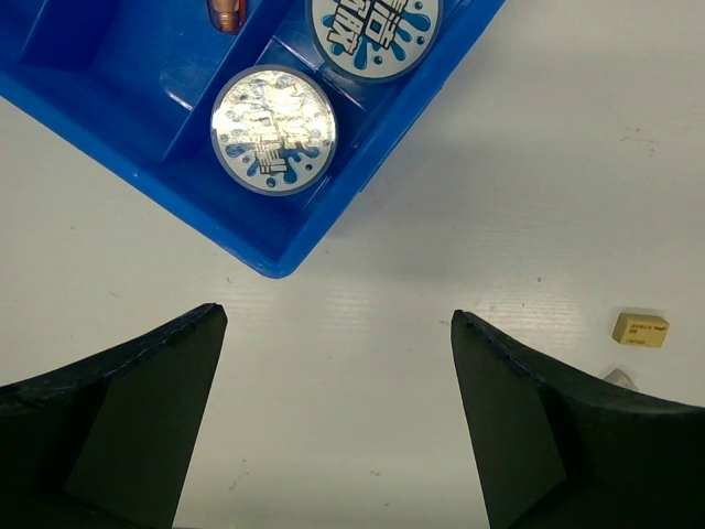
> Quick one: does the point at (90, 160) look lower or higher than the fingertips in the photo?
higher
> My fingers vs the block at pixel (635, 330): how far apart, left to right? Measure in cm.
21.9 cm right
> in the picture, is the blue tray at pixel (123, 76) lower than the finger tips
no
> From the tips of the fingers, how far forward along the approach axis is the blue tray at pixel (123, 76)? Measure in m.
roughly 0.182 m
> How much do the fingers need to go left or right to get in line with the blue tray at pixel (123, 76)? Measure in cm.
14.0 cm left
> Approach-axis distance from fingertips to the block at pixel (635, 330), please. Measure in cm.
roughly 9.0 cm
